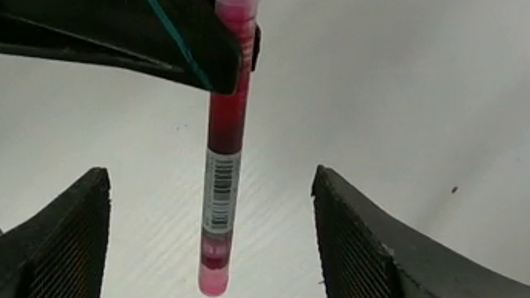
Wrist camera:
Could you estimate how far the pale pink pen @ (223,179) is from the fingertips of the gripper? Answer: From the fingertips, the distance to the pale pink pen @ (223,179) comes to 10 millimeters.
